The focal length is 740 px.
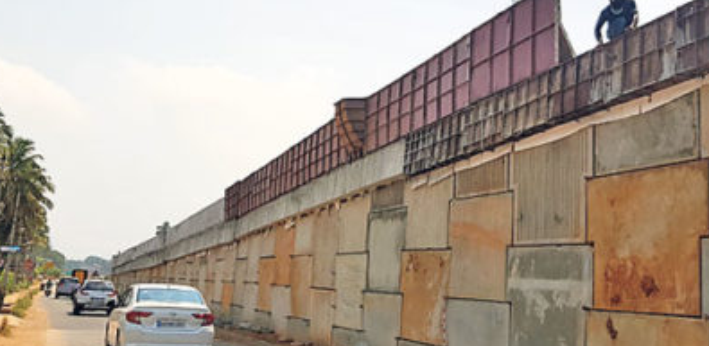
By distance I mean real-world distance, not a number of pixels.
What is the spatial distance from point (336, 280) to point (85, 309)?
21313mm

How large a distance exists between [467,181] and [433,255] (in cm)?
175

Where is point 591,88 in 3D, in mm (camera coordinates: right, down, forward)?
(3133, -1119, 9560)

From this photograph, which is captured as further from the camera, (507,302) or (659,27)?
(507,302)

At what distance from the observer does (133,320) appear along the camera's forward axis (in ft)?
47.8

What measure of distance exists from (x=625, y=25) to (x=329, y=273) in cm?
1167

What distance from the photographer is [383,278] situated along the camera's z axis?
16090 millimetres

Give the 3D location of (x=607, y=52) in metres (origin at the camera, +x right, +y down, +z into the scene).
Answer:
(3.27, -1.56, 9.34)

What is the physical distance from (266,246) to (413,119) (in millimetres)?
12729

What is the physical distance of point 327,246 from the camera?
66.7 ft

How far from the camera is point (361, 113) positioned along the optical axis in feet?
65.3

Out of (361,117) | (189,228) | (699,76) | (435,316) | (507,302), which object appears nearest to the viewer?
(699,76)

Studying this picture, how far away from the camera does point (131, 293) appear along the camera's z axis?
15.6m

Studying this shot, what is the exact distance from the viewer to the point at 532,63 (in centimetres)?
1169

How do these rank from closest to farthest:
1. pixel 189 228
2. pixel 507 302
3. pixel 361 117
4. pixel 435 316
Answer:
pixel 507 302, pixel 435 316, pixel 361 117, pixel 189 228

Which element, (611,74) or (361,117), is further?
(361,117)

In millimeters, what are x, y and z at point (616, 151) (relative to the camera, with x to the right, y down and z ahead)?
(3307, -274, 9085)

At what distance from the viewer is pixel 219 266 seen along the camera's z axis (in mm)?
36563

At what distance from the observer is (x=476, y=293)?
1217 cm

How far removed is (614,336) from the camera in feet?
28.5

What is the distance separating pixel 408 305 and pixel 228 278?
20.5 m

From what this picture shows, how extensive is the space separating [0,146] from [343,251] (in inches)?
2093

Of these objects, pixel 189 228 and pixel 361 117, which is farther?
pixel 189 228
